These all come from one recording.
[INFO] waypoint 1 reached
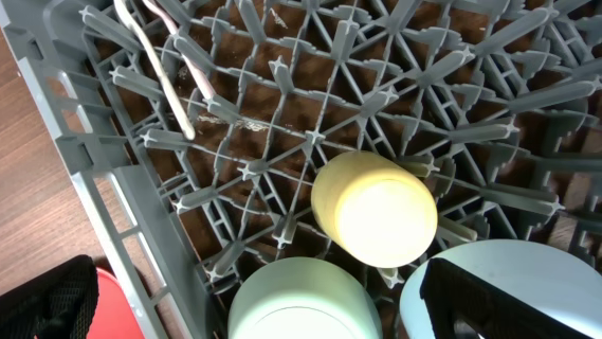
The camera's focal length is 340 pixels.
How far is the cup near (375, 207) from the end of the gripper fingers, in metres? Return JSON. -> {"estimate_m": 0.118}
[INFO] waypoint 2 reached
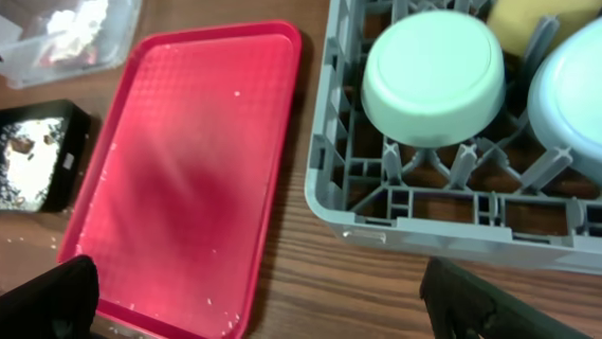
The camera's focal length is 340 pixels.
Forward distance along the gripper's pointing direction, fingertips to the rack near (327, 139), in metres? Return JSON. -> {"estimate_m": 0.198}
